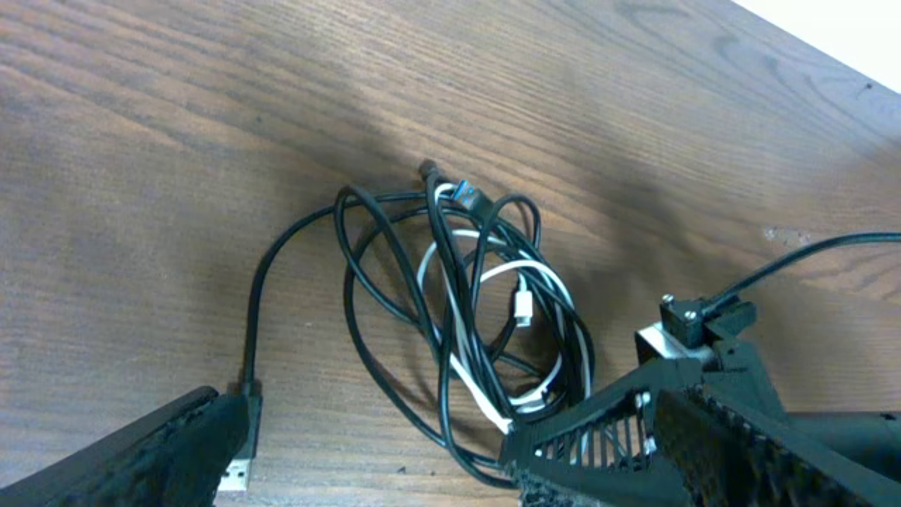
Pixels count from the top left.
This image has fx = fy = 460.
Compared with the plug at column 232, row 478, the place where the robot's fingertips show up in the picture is higher.
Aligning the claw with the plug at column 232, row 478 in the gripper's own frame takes 4 cm to the left and 0 cm down.
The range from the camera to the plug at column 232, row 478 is 9 cm.
